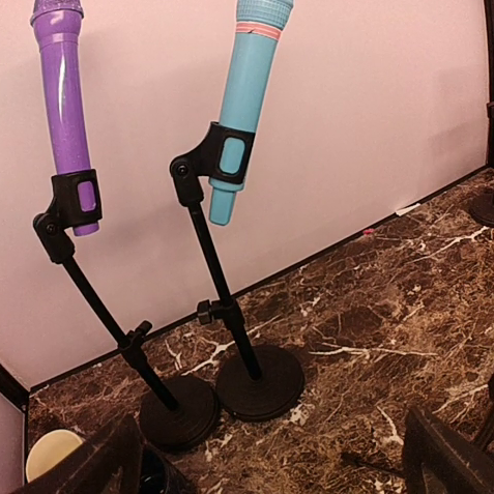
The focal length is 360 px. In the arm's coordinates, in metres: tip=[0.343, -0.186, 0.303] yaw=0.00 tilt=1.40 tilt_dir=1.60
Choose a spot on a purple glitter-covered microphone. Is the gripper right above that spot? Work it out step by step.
Purple glitter-covered microphone: pixel (57, 18)
Spot straight below the gripper: below the image
Error right in the image ≈ -0.141 m
Error up in the image ≈ 0.244 m
Image right, in the arm's axes = (cos(yaw), sin(yaw)) = (cos(0.00), sin(0.00)) = (1.000, 0.000)
Image up, in the arm's axes = (-sin(yaw), cos(yaw)) = (0.000, 1.000)
Move = error right × image right + error up × image up = -0.141 × (1.000, 0.000) + 0.244 × (0.000, 1.000) = (-0.141, 0.244) m
Target = tip + move = (0.343, -0.186) + (-0.141, 0.244) = (0.202, 0.058) m
Distance to move = √((-0.141)² + 0.244²) = 0.282 m
Lined up (within 0.02 m)? 0.282 ≥ 0.02, so no
